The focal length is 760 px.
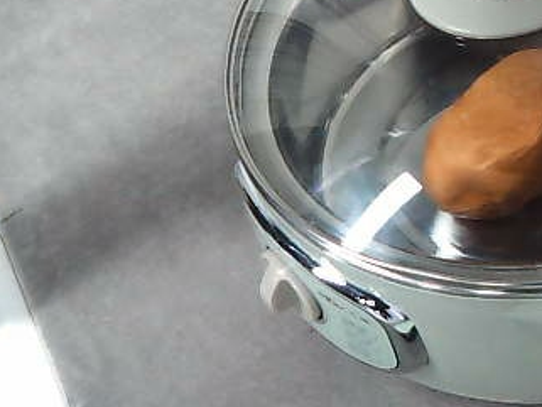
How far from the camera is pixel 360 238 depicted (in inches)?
11.62

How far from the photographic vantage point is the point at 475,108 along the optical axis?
13.65 inches

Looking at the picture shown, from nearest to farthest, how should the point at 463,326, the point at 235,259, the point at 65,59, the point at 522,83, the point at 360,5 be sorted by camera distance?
the point at 463,326, the point at 522,83, the point at 360,5, the point at 235,259, the point at 65,59

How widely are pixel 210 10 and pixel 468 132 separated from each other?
294mm

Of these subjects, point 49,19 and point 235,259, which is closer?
point 235,259

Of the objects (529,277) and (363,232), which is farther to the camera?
(363,232)

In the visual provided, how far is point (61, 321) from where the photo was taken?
1.551ft

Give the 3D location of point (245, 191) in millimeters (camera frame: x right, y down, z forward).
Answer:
(-11, -5, 335)

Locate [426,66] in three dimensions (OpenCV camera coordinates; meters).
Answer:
(0.086, -0.075, 0.441)

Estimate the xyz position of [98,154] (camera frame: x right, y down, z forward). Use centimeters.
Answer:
(-12.2, -3.5, 53.8)

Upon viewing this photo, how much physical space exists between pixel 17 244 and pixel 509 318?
13.95 inches

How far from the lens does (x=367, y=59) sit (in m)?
0.438

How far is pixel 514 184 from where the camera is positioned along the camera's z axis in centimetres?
33.9

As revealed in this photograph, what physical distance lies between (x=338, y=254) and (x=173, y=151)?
0.822ft

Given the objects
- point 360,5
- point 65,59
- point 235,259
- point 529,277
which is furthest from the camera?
point 65,59

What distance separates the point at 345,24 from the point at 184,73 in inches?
6.71

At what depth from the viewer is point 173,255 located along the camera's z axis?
1.559 ft

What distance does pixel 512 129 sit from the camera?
1.101 feet

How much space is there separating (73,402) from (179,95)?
0.745 ft

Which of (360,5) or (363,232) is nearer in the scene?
(363,232)

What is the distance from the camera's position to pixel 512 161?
0.334 meters

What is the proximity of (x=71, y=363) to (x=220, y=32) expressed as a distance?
26.1cm

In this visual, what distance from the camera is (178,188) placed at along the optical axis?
0.502m
